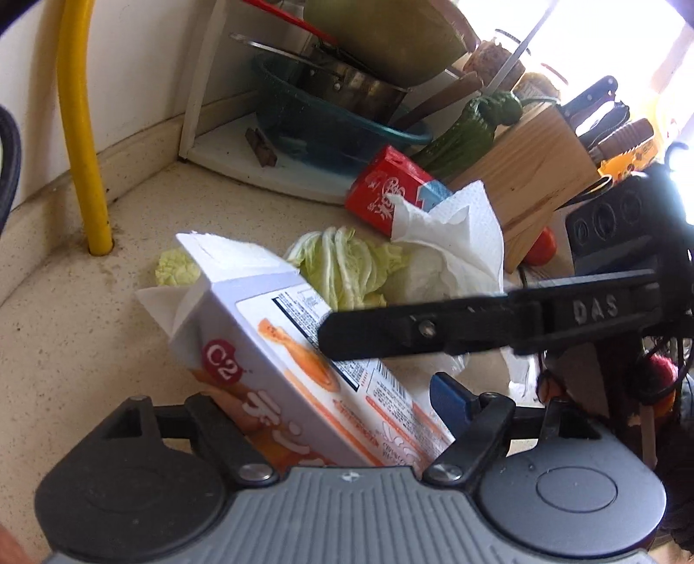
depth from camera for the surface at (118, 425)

Around 7.0 centimeters.

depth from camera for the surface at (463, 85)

Around 31.4 centimeters.

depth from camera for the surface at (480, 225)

Around 24.8 centimeters.

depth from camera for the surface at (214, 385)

Around 9.6 centimeters.

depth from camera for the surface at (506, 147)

Around 31.8 centimeters.

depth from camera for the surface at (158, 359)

Around 15.2 centimeters.

